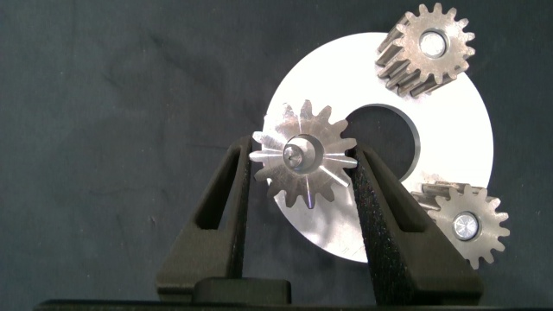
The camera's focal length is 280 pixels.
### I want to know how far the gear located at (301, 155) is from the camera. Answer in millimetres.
About 113 millimetres

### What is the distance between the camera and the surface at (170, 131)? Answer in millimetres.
About 177 millimetres

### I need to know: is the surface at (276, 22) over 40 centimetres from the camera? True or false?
False

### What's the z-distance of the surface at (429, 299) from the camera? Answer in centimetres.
About 6.4 centimetres

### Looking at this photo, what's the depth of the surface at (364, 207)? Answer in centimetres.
About 10.2 centimetres

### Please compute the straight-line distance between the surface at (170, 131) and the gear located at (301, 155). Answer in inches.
About 4.0 inches

